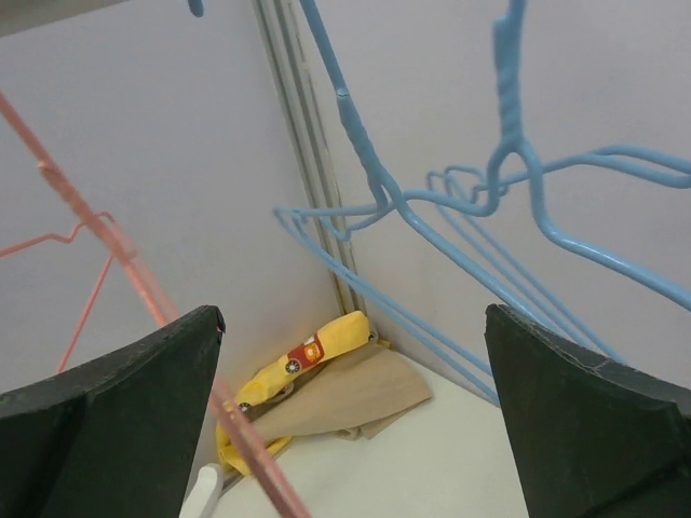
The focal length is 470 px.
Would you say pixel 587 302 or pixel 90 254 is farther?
pixel 90 254

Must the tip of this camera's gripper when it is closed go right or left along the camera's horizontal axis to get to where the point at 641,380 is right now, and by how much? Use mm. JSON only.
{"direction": "right", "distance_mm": 53}

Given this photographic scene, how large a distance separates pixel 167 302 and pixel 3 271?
6.31 inches

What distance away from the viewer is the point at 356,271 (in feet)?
2.366

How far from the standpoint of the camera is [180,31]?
0.485m

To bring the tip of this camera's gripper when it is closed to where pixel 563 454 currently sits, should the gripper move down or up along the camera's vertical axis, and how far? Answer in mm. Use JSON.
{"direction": "down", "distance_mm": 23}

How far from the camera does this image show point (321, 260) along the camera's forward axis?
694 millimetres

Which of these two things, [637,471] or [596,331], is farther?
[596,331]

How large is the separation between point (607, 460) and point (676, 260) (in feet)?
1.160

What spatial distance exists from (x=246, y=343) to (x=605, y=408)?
60.9cm

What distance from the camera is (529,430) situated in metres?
0.111

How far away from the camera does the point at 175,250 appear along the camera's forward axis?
0.549 m

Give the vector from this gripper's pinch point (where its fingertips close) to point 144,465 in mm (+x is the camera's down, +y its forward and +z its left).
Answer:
(26, -53, 44)

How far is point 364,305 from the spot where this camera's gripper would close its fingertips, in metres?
0.598

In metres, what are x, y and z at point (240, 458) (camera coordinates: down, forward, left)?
(0.258, 0.604, 0.136)

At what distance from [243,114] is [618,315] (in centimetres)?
45.2

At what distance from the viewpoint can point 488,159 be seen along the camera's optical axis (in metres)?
0.441

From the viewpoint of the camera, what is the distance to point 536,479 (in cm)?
10.7

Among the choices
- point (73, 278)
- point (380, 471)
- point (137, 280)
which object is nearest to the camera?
point (73, 278)

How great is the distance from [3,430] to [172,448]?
0.057 m

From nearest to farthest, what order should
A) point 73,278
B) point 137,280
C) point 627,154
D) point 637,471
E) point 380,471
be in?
point 637,471 → point 627,154 → point 73,278 → point 137,280 → point 380,471

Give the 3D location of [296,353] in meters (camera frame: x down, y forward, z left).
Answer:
(0.129, 0.639, 0.067)

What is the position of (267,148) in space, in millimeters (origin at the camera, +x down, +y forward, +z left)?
(-139, 589, 98)

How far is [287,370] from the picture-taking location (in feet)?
2.059

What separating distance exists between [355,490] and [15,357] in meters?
0.396

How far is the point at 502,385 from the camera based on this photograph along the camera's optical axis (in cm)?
13.2

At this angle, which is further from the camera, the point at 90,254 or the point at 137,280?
the point at 137,280
